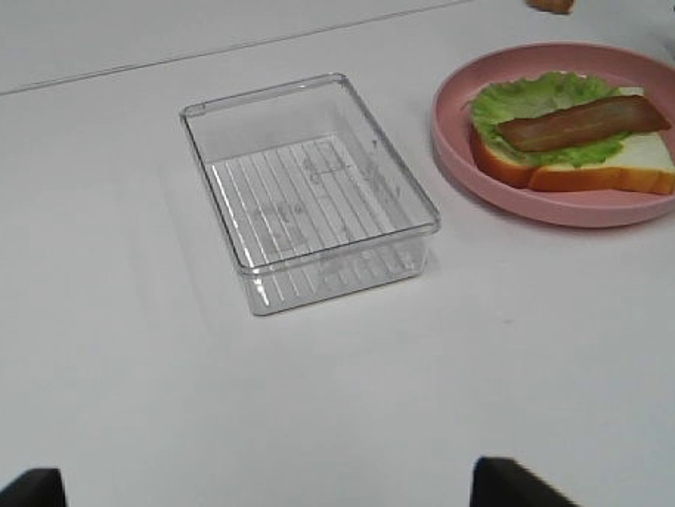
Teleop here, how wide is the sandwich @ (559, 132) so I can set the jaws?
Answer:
about 132 millimeters
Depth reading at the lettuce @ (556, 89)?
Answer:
about 576 millimeters
